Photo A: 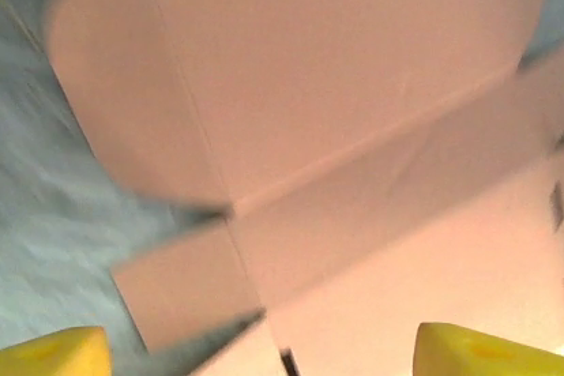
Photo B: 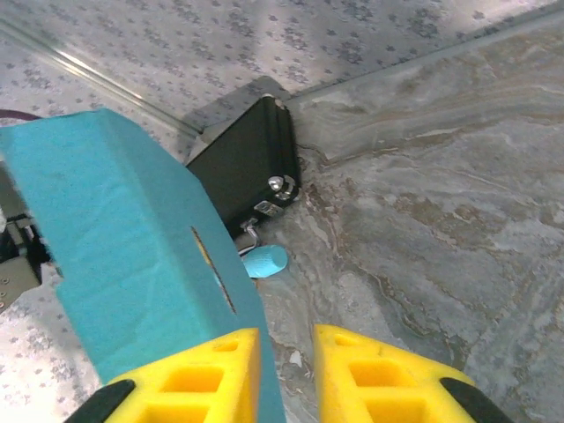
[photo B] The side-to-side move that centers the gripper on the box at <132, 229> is 0.052 metres left.
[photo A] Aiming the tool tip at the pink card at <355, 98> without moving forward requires 0.036 metres right and 0.004 metres up.
